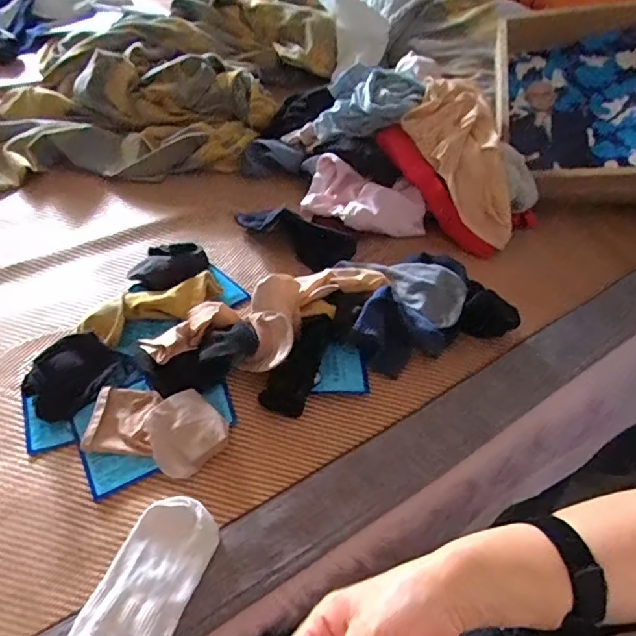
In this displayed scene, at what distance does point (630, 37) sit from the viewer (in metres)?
0.890

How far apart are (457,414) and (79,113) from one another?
0.775 meters

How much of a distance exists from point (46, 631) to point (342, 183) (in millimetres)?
633

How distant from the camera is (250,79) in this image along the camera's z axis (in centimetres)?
86.4

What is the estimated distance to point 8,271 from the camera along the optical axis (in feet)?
2.158

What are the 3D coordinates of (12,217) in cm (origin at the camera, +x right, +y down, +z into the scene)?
(-43.8, -14.4, 73.3)

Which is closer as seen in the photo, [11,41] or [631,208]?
[631,208]

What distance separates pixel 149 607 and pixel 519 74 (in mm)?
1029

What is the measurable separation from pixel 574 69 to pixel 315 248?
64.3cm

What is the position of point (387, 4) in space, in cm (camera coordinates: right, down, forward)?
(14.9, -67.6, 110.5)

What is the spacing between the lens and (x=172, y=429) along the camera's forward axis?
0.508 metres

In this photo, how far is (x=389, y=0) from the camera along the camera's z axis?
43.72 inches

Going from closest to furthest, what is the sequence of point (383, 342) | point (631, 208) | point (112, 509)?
point (112, 509)
point (383, 342)
point (631, 208)

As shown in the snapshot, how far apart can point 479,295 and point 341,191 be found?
0.271m

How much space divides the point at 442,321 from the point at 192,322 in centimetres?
29.2

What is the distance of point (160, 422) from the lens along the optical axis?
51.1 centimetres

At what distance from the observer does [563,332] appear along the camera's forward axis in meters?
0.669

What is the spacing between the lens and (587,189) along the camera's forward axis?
0.767 metres

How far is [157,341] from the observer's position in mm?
558

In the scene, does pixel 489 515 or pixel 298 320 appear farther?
pixel 489 515

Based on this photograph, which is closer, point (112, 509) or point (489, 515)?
point (112, 509)

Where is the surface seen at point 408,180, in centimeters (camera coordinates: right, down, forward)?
(13.0, -19.8, 73.6)

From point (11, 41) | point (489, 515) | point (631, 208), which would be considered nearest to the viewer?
point (489, 515)
